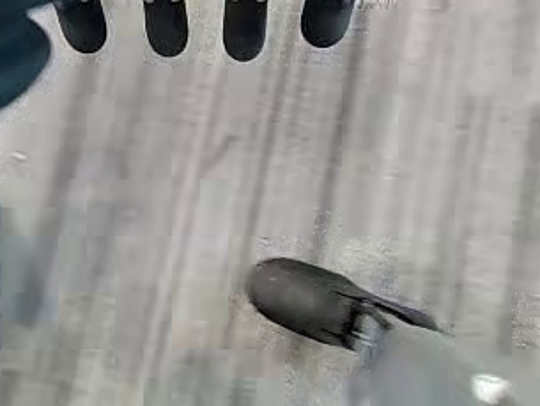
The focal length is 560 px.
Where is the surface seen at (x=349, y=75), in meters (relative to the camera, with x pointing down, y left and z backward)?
(-0.130, -0.080, -0.577)

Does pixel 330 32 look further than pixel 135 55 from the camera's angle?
No

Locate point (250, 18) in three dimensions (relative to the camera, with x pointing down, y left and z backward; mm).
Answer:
(-61, 7, -183)

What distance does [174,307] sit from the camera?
22.10 inches

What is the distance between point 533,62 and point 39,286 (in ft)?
1.779

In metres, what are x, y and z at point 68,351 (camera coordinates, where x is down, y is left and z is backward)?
(0.152, 0.207, -0.560)

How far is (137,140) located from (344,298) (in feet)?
0.857

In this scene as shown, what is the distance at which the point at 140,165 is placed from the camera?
57.3cm

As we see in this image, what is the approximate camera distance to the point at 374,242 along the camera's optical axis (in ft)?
1.852

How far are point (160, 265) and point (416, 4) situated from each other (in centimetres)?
37.1

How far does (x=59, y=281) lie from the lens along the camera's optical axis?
1.854 feet

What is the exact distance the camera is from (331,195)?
22.40 inches

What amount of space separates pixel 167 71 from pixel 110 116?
7.7 cm

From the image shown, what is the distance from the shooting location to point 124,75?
0.580 m

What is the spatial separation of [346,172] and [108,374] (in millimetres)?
313

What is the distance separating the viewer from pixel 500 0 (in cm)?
57.9

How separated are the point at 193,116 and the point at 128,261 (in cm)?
16.6

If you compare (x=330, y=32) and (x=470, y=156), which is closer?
(x=330, y=32)

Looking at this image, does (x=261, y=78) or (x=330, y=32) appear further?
(x=261, y=78)

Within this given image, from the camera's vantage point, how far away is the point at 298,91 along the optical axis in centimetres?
57.7

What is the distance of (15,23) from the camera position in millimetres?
61
